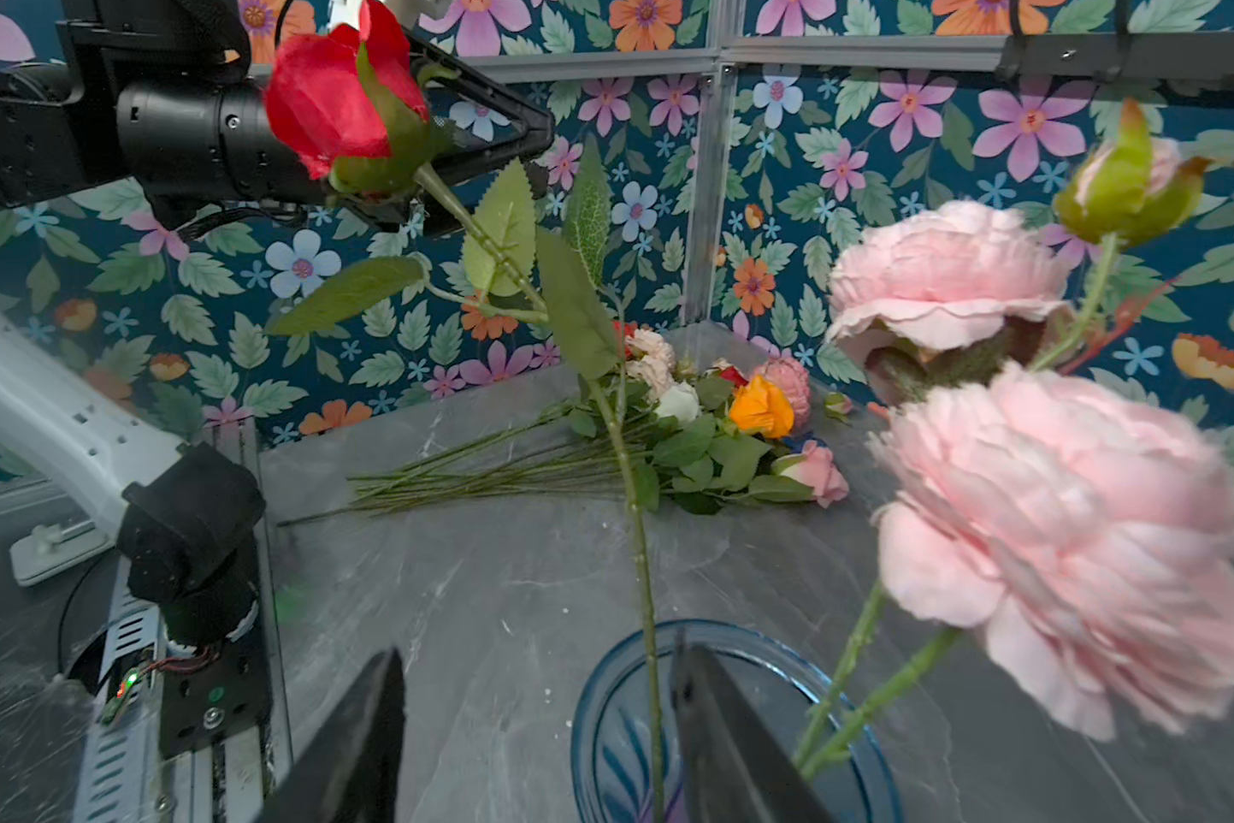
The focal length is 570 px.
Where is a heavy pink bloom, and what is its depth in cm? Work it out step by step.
Location: (1065, 523)
Edges: (992, 659), (1173, 412)
Apparent size = √((1173 - 992)² + (659 - 412)²) = 306 px
Actual size ≈ 6.3 cm
Depth = focal length · actual size / apparent size = 570 · 6.3 / 306 = 11.7 cm
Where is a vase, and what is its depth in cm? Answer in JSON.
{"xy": [781, 683], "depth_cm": 21.4}
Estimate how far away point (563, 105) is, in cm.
80.8
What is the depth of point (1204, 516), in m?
0.114
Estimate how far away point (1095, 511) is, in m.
0.113
